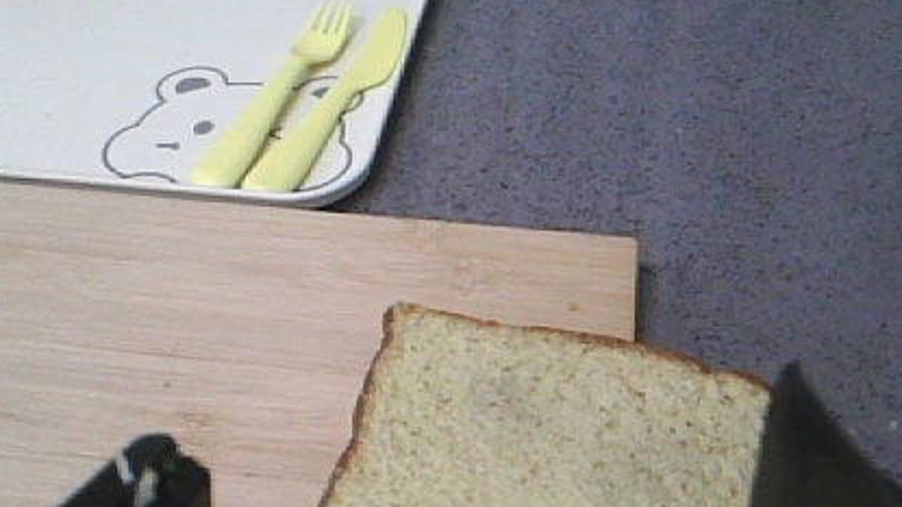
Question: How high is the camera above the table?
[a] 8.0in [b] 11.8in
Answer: b

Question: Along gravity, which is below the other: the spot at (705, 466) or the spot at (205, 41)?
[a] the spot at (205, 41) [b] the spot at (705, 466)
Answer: a

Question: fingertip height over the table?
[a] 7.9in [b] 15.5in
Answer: a

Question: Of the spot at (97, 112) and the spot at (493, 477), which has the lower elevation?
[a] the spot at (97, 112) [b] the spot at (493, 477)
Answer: a

